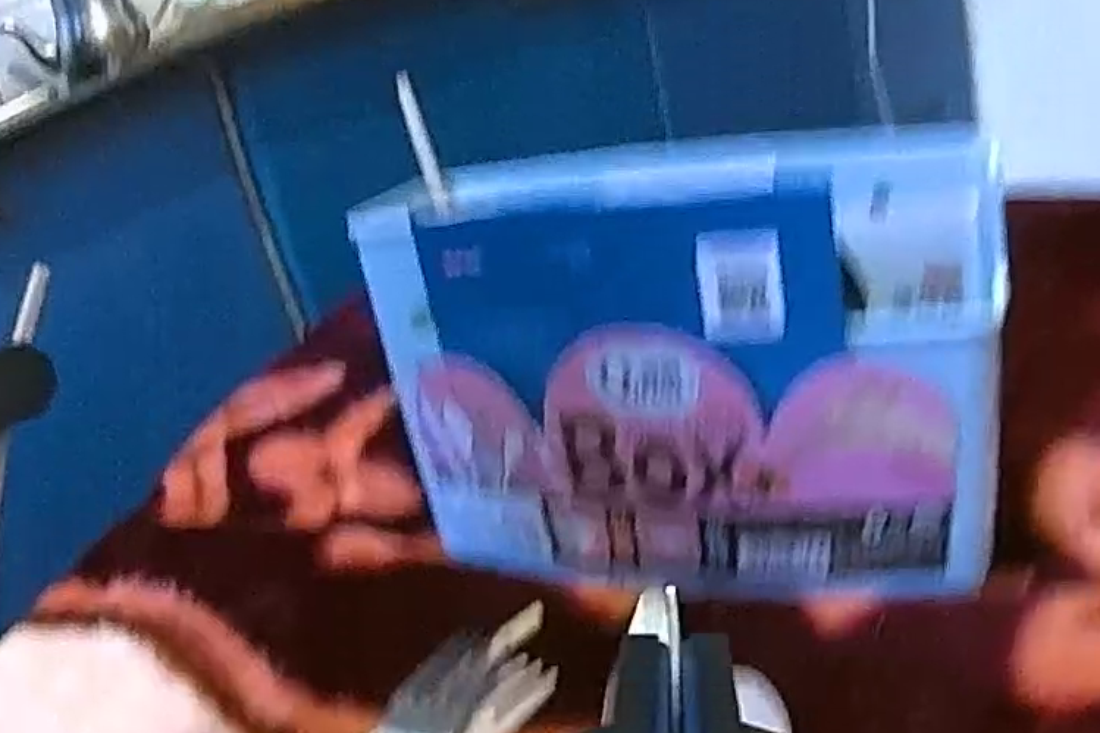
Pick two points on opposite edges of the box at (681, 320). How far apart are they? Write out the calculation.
Real size ≈ 14.2 cm
Opposite edges: (672, 146), (697, 592)
Apparent size = √((697 - 672)² + (592 - 146)²) = 447 px
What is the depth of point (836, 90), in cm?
118.7
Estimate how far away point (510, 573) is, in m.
0.29
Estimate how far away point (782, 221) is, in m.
0.21
